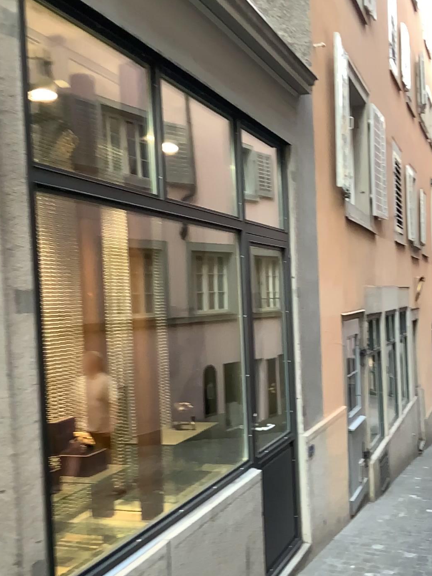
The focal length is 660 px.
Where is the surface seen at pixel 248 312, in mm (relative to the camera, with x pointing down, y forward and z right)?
(154, 4231, 209)

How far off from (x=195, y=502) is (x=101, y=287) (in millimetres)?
1275

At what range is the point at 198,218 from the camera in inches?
138

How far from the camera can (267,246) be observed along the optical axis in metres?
4.42

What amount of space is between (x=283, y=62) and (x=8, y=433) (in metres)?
3.50

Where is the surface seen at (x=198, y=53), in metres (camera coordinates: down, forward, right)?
(-1.27, 3.67, -0.09)

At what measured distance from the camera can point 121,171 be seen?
2.92 metres

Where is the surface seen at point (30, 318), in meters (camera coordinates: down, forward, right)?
(0.10, 2.23, -0.62)

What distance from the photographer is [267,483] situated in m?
4.36

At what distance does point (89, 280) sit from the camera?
11.9 feet

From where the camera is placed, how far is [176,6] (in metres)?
3.44

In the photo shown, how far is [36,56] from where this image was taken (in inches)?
108

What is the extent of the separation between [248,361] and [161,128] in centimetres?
165

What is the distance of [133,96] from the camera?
3111 millimetres

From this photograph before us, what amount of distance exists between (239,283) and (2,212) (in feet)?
7.24

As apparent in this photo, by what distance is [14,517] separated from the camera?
2.12 meters
